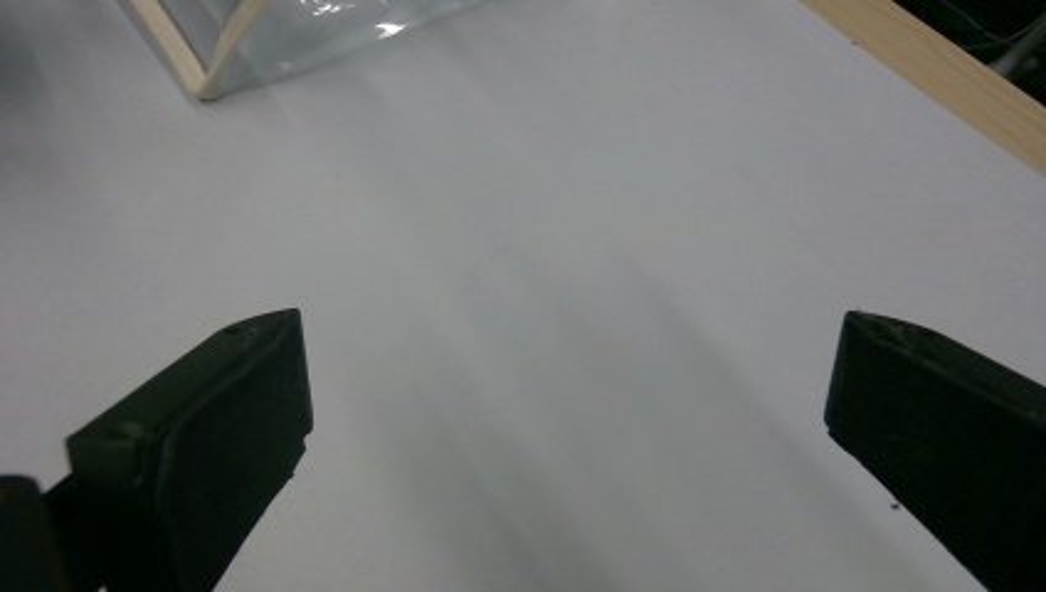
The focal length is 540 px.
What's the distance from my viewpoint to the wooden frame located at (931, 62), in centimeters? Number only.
34

